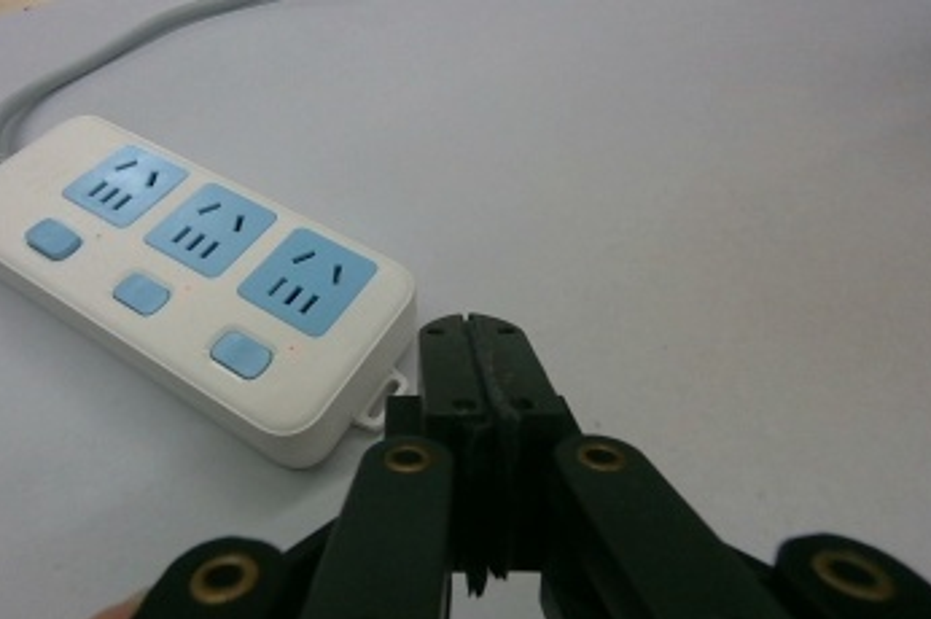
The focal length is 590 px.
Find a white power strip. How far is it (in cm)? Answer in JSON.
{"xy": [259, 310], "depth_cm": 18.7}
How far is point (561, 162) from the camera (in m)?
0.27
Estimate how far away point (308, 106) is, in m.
0.29
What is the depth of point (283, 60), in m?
0.31
